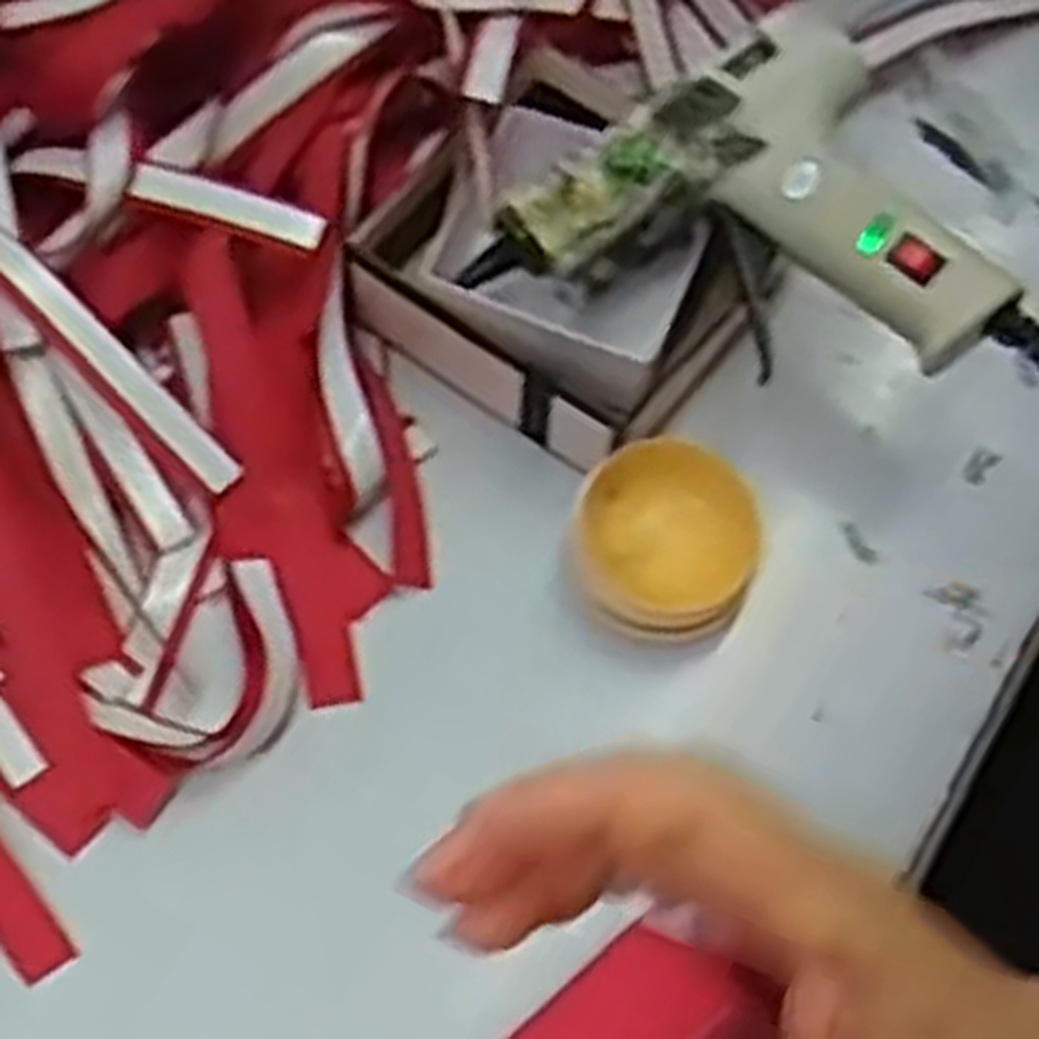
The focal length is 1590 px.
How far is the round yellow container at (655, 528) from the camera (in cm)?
45.3
